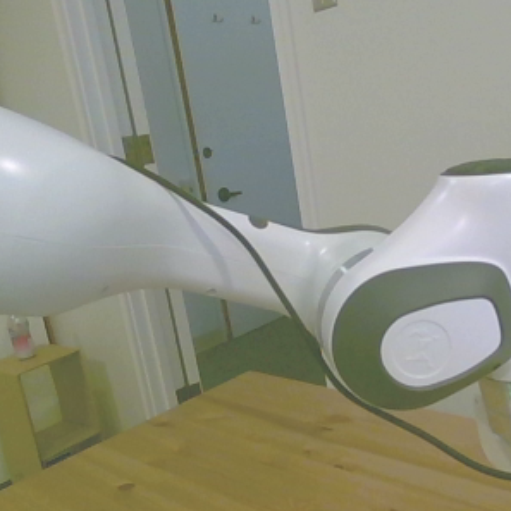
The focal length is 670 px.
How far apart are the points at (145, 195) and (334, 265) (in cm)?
12.3
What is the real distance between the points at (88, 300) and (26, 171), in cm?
8.8
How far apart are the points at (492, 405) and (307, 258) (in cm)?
16.2
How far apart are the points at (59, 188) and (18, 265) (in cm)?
4.2
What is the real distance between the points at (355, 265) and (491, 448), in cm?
22.9
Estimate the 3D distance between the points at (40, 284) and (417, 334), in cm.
19.6
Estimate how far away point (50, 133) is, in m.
0.343
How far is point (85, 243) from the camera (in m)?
0.345
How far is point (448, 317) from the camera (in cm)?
36.9
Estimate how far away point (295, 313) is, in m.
0.487
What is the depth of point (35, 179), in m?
0.321
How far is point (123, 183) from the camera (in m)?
0.373
